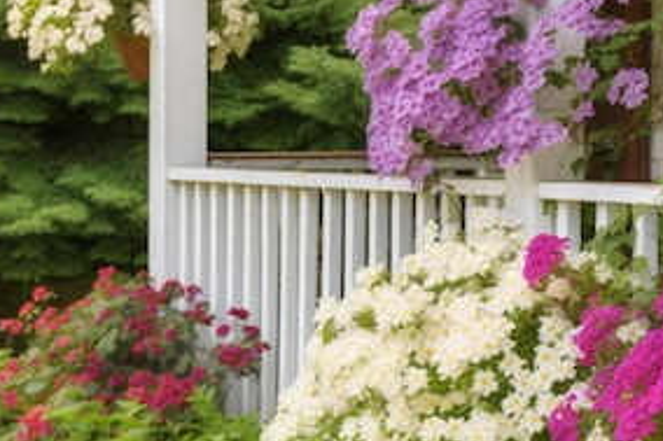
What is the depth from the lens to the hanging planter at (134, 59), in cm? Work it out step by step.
Edge pixels: (137, 35), (137, 82)
Physical size across the view ~ 18.3 cm
Size in the image = 82 - 35 = 47 px
Focal length ~ 1870 px
Depth = focal length * physical size / size in the image = 1870 * 18.3 / 47 = 728.1 cm
